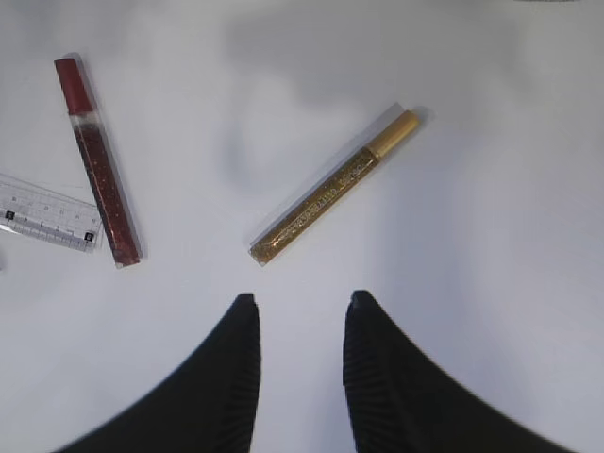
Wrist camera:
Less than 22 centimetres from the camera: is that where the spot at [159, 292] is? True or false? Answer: false
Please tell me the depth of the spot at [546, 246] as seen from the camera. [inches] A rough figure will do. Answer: 11 inches
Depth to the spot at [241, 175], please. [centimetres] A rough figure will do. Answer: 29 centimetres
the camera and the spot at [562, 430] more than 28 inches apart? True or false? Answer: false
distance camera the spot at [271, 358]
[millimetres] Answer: 313 millimetres
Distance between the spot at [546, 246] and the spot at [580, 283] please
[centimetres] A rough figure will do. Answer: 3 centimetres
